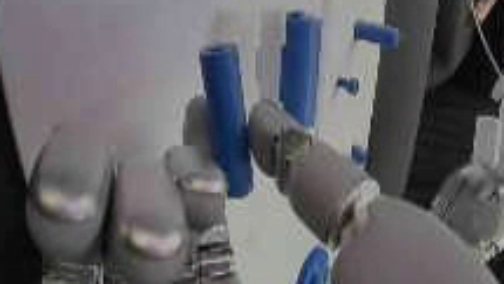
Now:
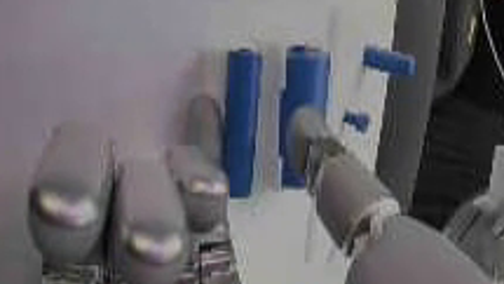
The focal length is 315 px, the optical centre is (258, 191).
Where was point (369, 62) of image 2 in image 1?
[360, 35]
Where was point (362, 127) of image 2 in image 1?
[353, 90]
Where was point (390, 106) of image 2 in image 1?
[382, 76]
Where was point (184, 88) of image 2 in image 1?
[204, 42]
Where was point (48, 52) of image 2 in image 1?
[105, 3]
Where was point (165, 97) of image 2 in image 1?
[190, 48]
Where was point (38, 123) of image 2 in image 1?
[95, 56]
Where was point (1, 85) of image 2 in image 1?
[69, 24]
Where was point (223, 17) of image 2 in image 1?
out of view
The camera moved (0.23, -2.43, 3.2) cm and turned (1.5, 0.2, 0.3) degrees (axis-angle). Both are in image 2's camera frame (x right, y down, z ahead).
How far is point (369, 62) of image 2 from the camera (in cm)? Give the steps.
In image 1: (360, 35)
Lens distortion: too large to triangulate
Depth by eye ≈ 24.9 cm
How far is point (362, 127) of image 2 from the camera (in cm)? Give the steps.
In image 1: (353, 90)
Lens distortion: too large to triangulate
Depth by eye ≈ 24.4 cm
